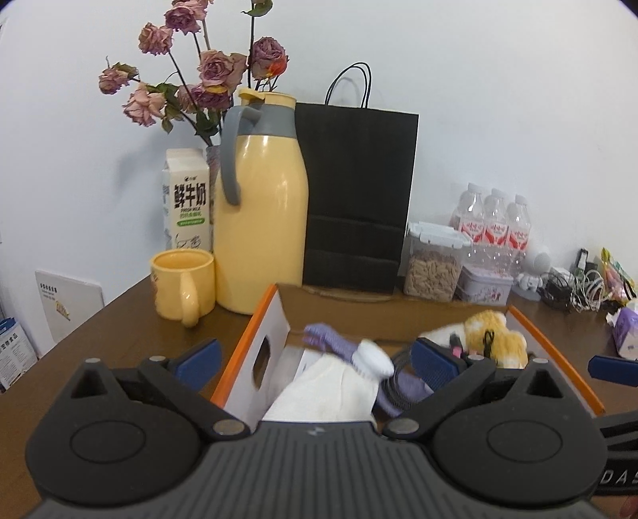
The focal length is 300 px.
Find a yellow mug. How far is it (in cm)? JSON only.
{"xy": [182, 274], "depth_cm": 35.2}
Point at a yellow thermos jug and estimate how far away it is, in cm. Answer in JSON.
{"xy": [260, 211], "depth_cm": 37.6}
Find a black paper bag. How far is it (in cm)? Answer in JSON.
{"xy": [357, 153], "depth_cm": 48.1}
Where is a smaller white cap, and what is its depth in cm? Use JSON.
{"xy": [371, 361], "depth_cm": 24.4}
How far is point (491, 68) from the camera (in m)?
0.47
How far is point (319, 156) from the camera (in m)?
0.49
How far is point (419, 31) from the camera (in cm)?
46.6
